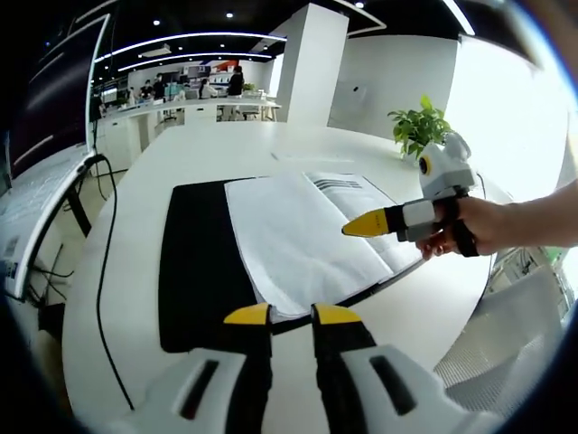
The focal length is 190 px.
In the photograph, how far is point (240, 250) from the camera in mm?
244

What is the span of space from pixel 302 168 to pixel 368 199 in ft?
0.642

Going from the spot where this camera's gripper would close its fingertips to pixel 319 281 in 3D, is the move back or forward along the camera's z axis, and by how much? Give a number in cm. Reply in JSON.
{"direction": "forward", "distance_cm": 10.5}

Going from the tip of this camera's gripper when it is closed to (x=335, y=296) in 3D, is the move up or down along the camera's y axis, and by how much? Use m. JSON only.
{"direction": "down", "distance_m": 0.034}

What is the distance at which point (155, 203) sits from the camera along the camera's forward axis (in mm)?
294

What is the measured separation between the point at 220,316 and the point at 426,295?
28.3 centimetres

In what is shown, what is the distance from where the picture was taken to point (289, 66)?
7.368 feet

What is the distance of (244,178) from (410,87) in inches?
116.50

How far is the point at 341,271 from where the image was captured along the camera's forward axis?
0.234 m

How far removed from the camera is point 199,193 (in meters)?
0.338

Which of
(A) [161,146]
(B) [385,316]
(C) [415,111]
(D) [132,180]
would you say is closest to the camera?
(B) [385,316]

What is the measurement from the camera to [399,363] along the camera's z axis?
0.143 feet

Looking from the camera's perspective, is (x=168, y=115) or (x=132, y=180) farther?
(x=168, y=115)

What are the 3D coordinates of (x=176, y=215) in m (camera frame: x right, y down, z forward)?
(-0.192, -0.003, 0.278)

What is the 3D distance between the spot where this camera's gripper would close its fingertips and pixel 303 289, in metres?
0.098

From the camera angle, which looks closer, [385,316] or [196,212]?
[385,316]

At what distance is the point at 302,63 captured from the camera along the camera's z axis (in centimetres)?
209.1

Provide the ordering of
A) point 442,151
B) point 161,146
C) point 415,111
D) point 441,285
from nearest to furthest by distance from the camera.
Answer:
point 442,151
point 441,285
point 161,146
point 415,111

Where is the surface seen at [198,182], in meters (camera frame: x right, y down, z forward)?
(-0.201, -0.076, 0.372)

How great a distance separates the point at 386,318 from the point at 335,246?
12.7 cm

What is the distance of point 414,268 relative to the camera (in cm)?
26.0

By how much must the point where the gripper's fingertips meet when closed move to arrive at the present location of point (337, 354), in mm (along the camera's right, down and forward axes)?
(14, -6, -58)

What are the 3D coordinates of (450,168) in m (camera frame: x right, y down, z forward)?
(0.175, -0.054, 0.150)

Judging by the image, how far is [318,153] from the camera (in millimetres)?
627

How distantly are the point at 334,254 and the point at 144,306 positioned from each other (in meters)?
0.256

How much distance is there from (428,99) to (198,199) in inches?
43.23

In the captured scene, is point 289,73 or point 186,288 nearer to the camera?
point 186,288
